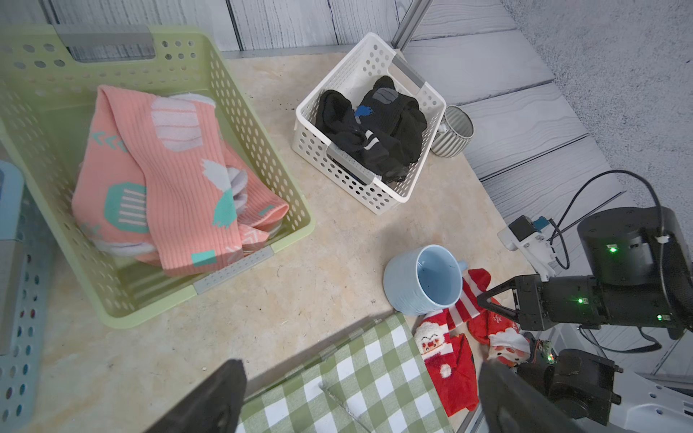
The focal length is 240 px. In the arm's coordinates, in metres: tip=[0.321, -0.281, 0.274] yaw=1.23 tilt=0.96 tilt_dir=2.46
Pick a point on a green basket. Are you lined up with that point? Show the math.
Green basket: pixel (66, 98)
Going straight down, the gripper lands at: (267, 350)
Offset right in the image ≈ -0.264 m
Offset up in the image ≈ 0.257 m
Image right, in the arm's axes = (cos(yaw), sin(yaw)) = (cos(1.23), sin(1.23)) = (0.334, 0.942)
Image up, in the arm's axes = (-sin(yaw), cos(yaw)) = (-0.942, 0.334)
Move = offset right · image right + offset up · image up = -0.264 · (0.334, 0.942) + 0.257 · (-0.942, 0.334) = (-0.330, -0.163) m
Goal = tip + move = (0.321, -0.281) + (-0.330, -0.163) = (-0.009, -0.444) m
Distance to move = √((-0.330)² + (-0.163)²) = 0.368 m
Lined up (within 0.02 m)? 0.368 ≥ 0.02, so no
